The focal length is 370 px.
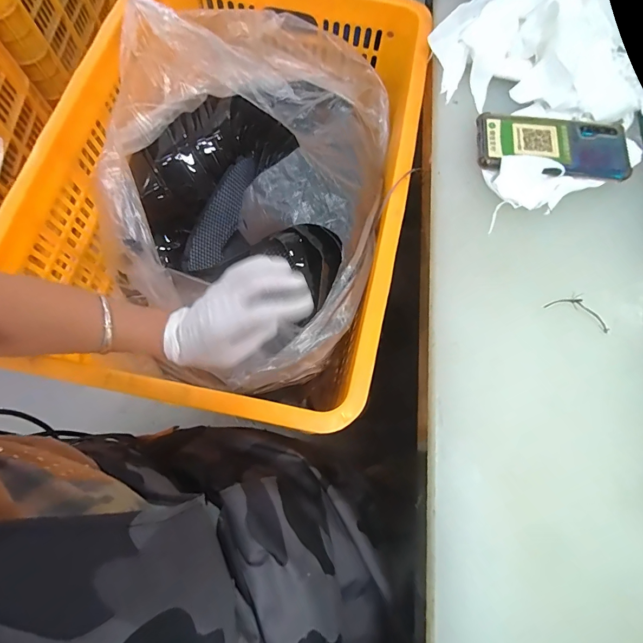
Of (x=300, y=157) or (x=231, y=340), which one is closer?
(x=231, y=340)

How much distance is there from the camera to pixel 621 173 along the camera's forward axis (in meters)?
0.40

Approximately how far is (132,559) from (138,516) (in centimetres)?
1.9

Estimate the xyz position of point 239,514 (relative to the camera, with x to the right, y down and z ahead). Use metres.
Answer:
(-0.075, 0.174, 0.336)

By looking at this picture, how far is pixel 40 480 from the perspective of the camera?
0.19 meters

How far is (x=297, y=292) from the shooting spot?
357 millimetres

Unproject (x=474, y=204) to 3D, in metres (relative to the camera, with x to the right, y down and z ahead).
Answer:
(0.165, -0.127, 0.400)

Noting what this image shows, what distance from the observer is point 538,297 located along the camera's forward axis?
1.229 ft

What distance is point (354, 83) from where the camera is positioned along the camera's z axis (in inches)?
22.50

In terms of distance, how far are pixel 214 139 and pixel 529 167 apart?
0.42m

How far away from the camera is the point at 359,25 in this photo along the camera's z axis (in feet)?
1.80

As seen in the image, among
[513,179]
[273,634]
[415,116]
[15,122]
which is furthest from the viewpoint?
[15,122]

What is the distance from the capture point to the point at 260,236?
463mm

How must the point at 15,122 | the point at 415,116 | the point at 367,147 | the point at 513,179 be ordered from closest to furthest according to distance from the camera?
the point at 513,179
the point at 415,116
the point at 367,147
the point at 15,122

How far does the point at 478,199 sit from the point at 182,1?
0.54 meters

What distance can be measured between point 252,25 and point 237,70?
0.10 meters

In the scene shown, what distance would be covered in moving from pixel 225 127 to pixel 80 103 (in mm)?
183

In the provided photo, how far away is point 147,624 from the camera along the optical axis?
175 millimetres

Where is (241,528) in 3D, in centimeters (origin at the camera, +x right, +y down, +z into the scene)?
(-7.1, 18.4, 33.1)

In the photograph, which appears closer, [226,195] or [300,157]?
[300,157]

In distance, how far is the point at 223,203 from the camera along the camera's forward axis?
557 millimetres

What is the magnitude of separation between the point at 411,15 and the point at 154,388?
0.58 m

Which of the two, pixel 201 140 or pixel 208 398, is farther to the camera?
pixel 201 140
